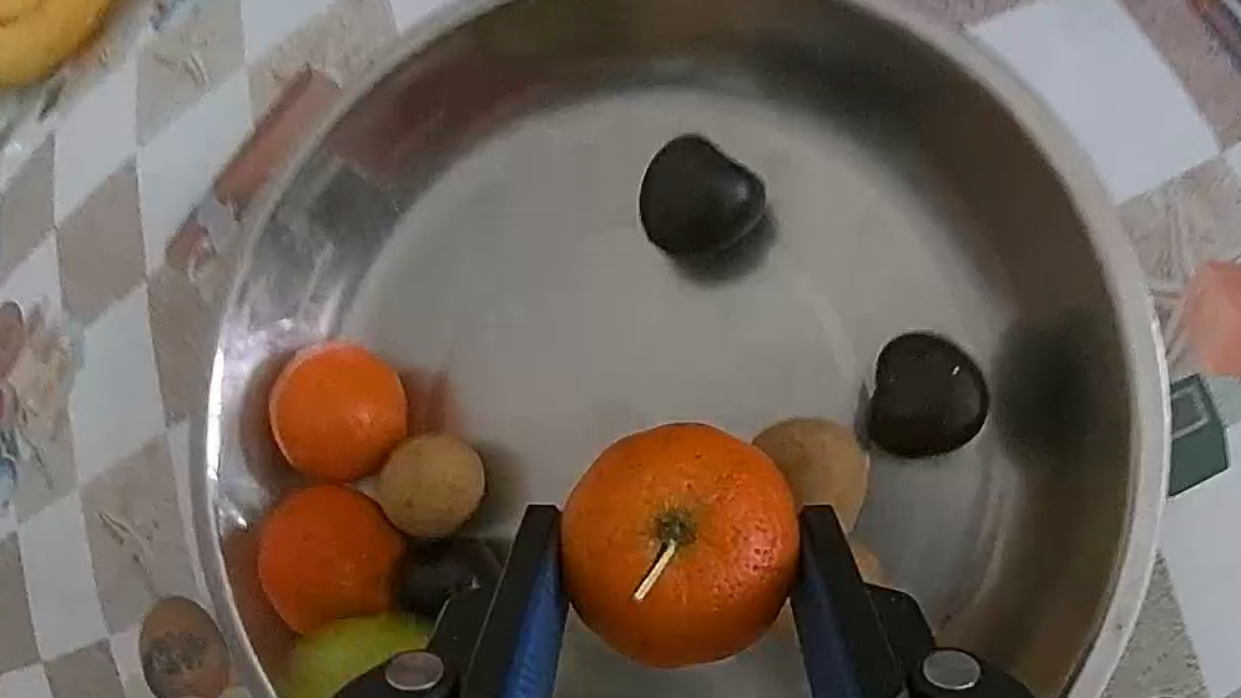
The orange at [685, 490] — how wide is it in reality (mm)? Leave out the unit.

35

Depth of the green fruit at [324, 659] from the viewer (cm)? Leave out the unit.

16.0

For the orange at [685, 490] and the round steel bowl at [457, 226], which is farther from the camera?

round steel bowl

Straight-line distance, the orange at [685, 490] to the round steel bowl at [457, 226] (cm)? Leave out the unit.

12.9

